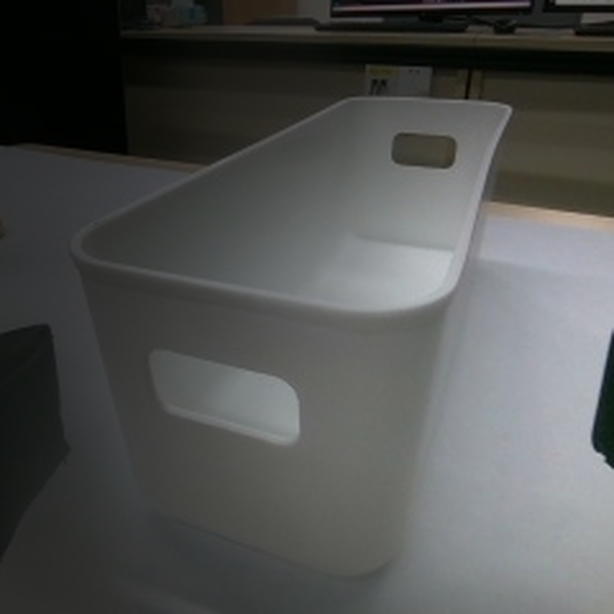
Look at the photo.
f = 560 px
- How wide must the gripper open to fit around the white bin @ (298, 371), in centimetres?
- 9.1 centimetres
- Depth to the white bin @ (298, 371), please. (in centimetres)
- 12.4 centimetres
